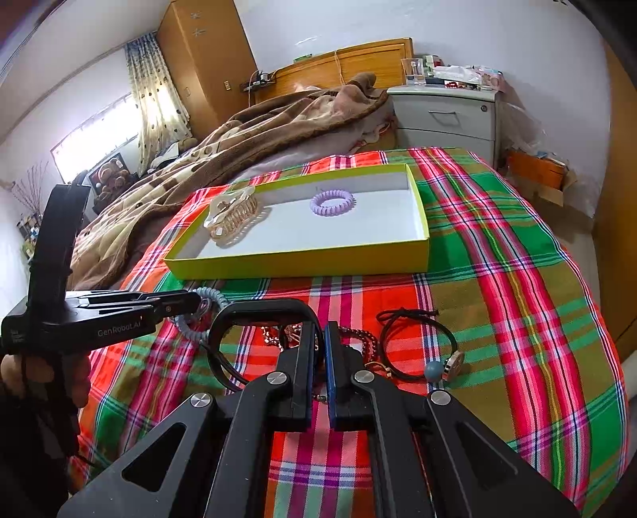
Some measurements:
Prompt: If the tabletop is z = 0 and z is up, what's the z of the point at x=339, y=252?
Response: around 2.8 centimetres

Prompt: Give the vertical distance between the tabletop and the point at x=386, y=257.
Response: around 2.0 centimetres

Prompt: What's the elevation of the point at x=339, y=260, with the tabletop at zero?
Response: around 2.0 centimetres

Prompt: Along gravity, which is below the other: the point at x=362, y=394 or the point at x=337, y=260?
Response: the point at x=337, y=260

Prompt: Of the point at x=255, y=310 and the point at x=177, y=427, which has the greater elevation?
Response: the point at x=177, y=427

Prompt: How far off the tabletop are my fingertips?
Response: around 3.6 centimetres

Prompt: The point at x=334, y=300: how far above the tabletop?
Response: around 0.0 centimetres

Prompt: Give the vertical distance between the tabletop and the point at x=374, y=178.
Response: around 1.6 centimetres

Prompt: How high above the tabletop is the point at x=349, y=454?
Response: around 0.0 centimetres

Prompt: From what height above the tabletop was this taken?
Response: around 14.9 centimetres

